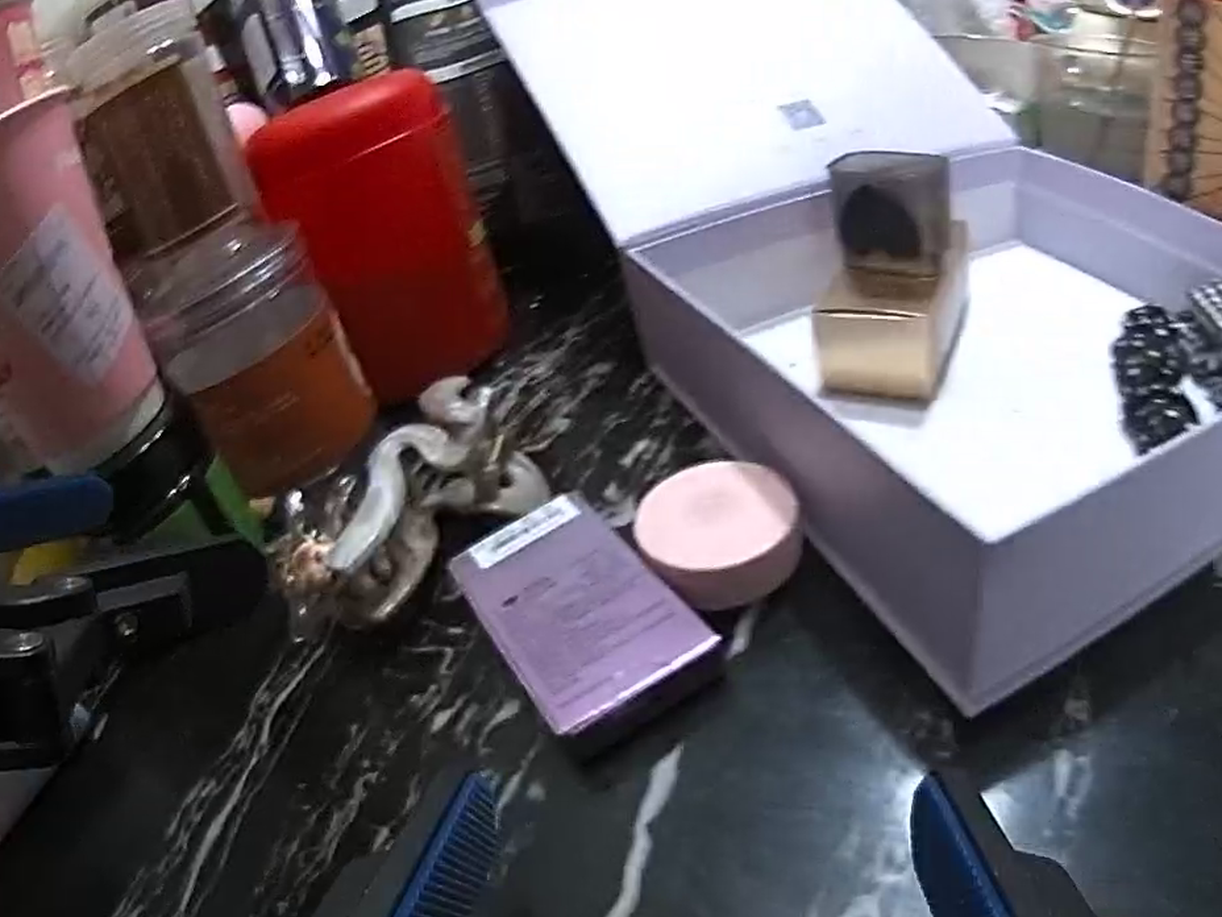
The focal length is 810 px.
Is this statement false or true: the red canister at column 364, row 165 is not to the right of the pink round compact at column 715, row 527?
True
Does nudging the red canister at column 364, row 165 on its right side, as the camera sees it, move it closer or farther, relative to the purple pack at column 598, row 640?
Farther
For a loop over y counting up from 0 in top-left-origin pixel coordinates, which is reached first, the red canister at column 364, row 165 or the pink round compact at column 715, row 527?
The red canister
